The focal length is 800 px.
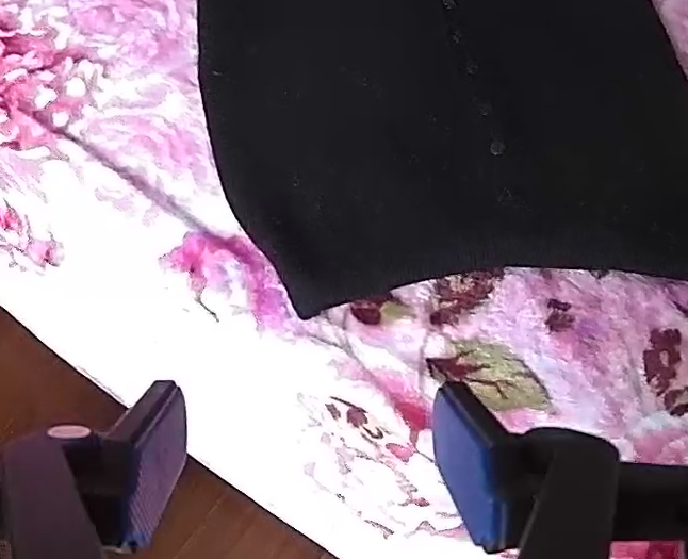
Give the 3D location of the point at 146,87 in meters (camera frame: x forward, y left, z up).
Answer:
(0.582, 0.150, 0.144)

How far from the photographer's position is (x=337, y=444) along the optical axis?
0.56 metres

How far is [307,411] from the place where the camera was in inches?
21.49

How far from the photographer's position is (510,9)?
2.109 ft

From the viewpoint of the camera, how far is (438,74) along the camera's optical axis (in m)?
0.59

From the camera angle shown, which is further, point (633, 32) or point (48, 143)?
point (633, 32)

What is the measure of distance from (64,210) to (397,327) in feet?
0.86

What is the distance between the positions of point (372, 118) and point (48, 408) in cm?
64.6

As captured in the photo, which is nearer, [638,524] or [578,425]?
[638,524]

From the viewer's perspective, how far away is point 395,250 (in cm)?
51.6

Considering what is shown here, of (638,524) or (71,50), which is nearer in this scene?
(638,524)

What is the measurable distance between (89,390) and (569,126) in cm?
70.0

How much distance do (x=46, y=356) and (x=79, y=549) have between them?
3.312 feet

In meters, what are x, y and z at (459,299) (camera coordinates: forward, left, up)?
(0.518, -0.075, -0.013)

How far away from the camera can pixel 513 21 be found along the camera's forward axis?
2.082ft

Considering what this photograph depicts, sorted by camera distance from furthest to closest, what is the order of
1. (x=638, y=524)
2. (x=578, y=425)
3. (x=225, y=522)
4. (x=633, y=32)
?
1. (x=225, y=522)
2. (x=633, y=32)
3. (x=578, y=425)
4. (x=638, y=524)

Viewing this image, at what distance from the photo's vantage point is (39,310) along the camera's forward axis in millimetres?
730

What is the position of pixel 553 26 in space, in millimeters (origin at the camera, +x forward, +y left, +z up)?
(638, -179, 212)

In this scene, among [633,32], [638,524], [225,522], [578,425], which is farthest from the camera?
[225,522]

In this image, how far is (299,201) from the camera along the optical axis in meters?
0.53

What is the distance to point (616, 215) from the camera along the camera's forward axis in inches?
21.40

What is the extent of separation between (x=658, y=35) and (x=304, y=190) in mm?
365

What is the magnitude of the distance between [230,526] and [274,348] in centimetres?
51.6
